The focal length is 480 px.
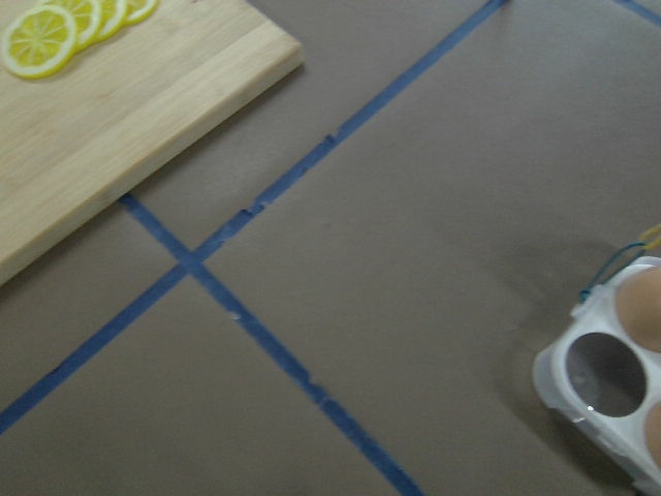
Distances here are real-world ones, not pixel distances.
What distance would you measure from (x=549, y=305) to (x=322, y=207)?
0.154 metres

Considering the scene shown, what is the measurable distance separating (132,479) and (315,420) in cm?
10.2

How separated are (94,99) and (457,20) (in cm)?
28.0

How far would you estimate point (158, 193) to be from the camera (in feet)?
1.051

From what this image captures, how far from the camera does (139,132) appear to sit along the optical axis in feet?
1.055

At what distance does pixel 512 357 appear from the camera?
0.280 m

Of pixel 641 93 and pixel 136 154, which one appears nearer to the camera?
pixel 136 154

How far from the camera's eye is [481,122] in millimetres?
343

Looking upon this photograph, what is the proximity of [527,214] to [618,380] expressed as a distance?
113 millimetres

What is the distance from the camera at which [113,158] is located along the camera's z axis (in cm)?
31.4

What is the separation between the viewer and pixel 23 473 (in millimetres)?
256

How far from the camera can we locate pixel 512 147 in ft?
1.100

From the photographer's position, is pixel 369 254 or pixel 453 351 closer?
pixel 453 351

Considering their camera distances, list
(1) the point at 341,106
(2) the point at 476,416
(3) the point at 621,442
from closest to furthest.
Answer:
(3) the point at 621,442 < (2) the point at 476,416 < (1) the point at 341,106

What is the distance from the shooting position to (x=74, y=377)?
0.275 m

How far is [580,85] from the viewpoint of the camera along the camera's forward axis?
357 millimetres

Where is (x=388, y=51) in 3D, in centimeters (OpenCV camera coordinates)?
(4.4, -15.4, 37.0)

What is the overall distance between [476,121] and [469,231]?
0.089 metres

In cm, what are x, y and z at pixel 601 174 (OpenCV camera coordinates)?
(18.4, -5.2, 32.7)

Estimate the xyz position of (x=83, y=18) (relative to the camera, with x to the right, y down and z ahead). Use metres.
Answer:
(-0.187, -0.176, 0.361)

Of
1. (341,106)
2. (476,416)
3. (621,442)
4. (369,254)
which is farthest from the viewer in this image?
(341,106)

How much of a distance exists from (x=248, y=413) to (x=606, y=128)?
0.310 m
